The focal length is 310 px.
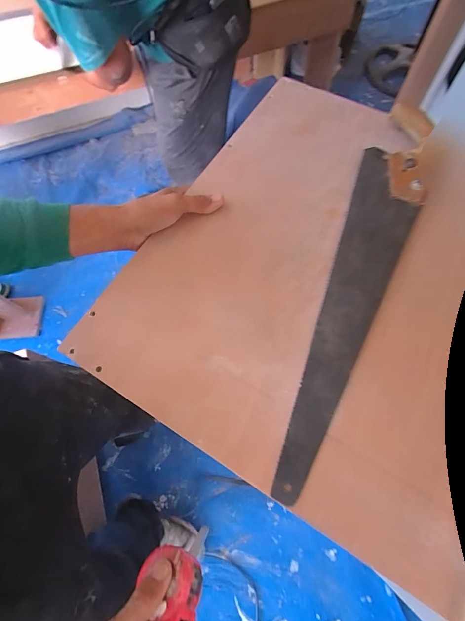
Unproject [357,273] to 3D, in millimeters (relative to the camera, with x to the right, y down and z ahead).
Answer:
(155, -46, 389)

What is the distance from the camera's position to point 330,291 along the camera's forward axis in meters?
0.390

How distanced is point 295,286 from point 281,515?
92.7 cm

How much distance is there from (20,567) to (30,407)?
215mm

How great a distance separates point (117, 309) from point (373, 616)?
117.5 cm

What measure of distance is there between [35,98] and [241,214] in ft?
3.538

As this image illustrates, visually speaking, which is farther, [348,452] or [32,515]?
[32,515]

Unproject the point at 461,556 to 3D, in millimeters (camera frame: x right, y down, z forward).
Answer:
(211, 226, 289)

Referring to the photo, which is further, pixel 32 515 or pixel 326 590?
pixel 326 590

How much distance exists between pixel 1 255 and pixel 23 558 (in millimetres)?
403

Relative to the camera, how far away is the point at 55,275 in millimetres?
1355

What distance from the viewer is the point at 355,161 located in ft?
1.517

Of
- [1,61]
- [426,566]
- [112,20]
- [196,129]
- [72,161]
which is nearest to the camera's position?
[426,566]

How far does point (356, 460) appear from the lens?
33.0cm

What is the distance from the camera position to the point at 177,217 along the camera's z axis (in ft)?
1.389

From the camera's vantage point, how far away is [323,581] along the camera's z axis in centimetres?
95.6

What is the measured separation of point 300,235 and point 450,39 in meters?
0.674

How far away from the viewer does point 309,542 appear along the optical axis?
3.244 feet

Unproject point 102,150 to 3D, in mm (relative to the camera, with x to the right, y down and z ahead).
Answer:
(-673, -826, 1625)

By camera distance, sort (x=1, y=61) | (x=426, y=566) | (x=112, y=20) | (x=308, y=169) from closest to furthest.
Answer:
(x=426, y=566)
(x=308, y=169)
(x=112, y=20)
(x=1, y=61)

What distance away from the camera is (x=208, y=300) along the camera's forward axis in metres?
0.395

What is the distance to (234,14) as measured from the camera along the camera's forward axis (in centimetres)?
64.0

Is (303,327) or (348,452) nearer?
(348,452)
